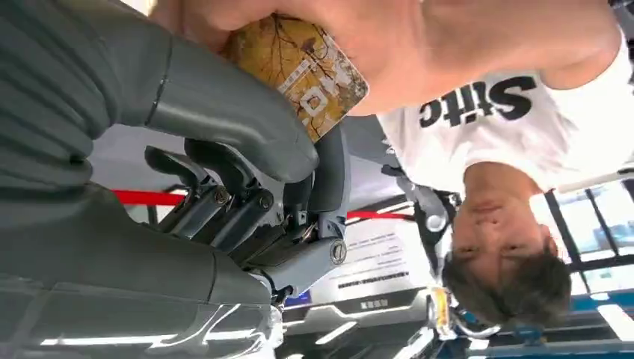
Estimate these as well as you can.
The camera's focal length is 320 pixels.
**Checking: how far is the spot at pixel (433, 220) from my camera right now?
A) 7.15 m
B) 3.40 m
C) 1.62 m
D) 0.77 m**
C

